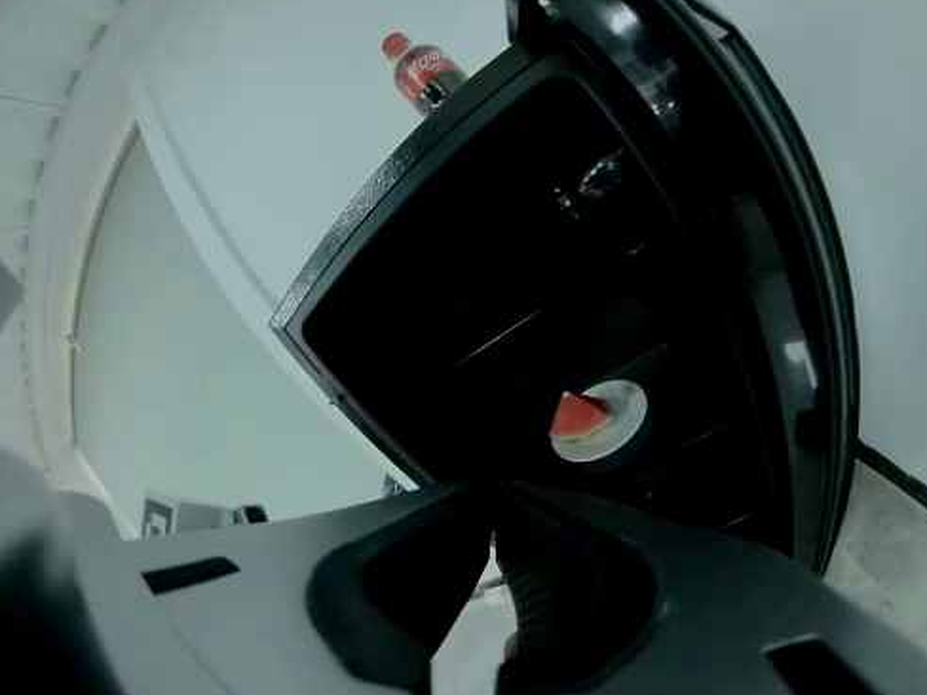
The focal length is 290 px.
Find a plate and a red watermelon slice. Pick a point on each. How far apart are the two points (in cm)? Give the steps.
Plate: at (624, 399), depth ~ 39.6 cm
Red watermelon slice: at (582, 416), depth ~ 38.9 cm
Offset across the image ~ 6.8 cm
Depth offset = 39.6 - 38.9 = 0.7 cm
Total distance = sqrt(offset across the image**2 + depth offset**2) = sqrt(6.8**2 + 0.7**2) = 6.8 cm
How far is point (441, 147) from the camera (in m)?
0.167
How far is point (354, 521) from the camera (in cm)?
6.4
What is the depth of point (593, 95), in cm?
13.6
